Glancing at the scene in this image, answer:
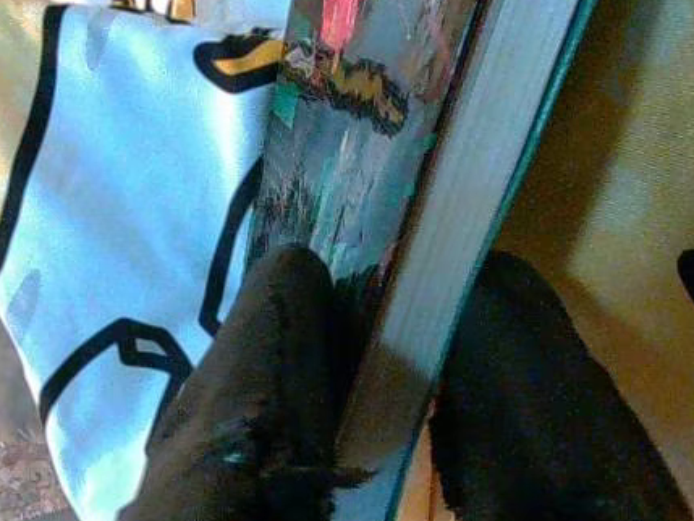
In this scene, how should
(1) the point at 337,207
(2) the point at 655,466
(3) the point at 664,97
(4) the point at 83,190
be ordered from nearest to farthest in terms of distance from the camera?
(2) the point at 655,466 → (3) the point at 664,97 → (1) the point at 337,207 → (4) the point at 83,190

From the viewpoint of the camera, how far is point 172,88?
0.214 meters

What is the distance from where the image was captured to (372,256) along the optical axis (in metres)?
0.083

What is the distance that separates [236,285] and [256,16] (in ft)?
0.314

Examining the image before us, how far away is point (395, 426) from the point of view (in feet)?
0.265

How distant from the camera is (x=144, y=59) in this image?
0.704ft

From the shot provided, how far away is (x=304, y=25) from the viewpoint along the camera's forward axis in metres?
0.192

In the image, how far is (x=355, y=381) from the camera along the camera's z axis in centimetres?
7.9

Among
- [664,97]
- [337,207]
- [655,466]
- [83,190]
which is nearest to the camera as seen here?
[655,466]

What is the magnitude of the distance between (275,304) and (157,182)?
0.158m

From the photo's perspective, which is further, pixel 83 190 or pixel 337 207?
pixel 83 190

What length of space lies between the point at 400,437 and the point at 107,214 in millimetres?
167

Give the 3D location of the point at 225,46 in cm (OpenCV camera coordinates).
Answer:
(-4.1, -7.1, 21.6)

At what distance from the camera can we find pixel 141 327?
225mm

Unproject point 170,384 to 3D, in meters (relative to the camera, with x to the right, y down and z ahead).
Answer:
(-0.062, 0.043, 0.230)

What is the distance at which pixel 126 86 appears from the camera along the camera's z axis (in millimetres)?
215

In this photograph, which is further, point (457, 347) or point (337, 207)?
point (337, 207)

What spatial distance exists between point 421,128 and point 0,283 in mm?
192

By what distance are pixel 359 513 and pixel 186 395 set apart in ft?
0.100

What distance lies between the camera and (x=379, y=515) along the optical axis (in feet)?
0.283

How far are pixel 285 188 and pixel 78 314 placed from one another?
0.299ft

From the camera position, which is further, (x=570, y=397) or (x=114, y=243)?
(x=114, y=243)

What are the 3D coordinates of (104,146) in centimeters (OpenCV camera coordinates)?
(-8.1, -3.8, 21.6)
